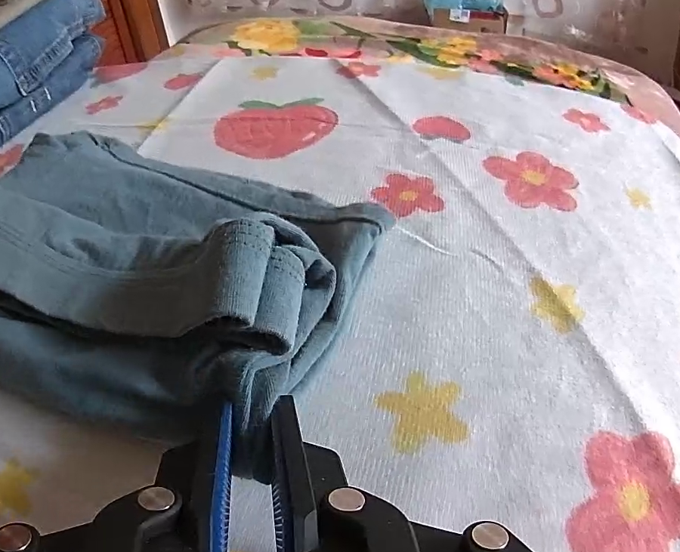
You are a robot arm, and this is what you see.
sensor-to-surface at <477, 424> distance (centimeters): 14.3
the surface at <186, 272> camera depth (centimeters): 14.0
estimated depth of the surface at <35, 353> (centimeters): 13.9
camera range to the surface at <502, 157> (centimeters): 25.1
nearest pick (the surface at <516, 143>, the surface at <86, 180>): surface at <86, 180>
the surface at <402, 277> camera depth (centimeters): 18.9
